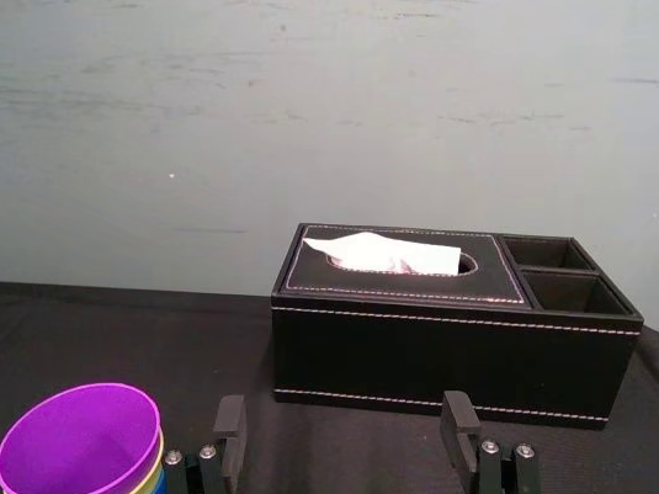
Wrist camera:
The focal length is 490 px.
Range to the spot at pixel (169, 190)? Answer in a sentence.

I'd estimate 73.9 cm.

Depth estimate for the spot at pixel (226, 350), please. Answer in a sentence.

The depth is 42.0 cm.

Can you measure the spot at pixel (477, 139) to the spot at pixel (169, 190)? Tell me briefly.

Just about 45.7 cm.

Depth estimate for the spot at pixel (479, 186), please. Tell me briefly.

Close to 69.8 cm.

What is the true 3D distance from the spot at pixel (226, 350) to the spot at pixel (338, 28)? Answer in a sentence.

It comes to 43.7 cm.

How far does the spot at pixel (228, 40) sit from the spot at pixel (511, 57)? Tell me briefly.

Roughly 36.8 cm.

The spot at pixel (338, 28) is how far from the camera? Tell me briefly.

Roughly 62.7 cm from the viewpoint.

